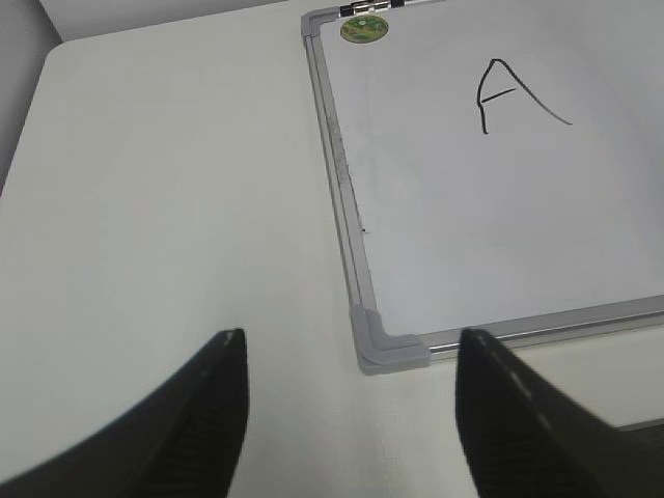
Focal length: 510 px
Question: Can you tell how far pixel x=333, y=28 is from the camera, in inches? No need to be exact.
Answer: Close to 23 inches.

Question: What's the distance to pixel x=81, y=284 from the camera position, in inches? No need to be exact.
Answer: Estimated at 17 inches.

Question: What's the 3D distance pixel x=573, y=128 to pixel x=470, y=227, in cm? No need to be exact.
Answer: I'd say 15 centimetres.

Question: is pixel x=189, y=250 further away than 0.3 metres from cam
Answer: yes

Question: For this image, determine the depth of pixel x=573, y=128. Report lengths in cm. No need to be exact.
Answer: I'd estimate 46 centimetres.

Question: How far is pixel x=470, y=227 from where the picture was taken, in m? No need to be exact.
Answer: It's about 0.41 metres away.

